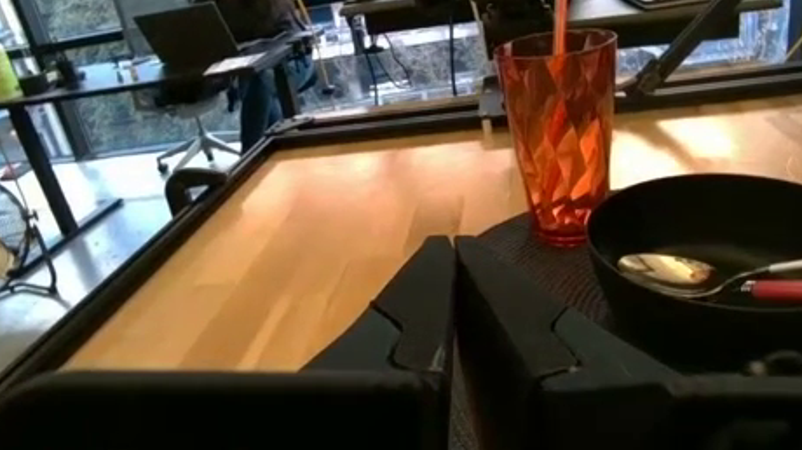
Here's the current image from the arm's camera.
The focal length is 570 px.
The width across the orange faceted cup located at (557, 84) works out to 7.1 cm.
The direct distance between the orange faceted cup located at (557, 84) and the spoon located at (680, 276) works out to 14.7 cm.
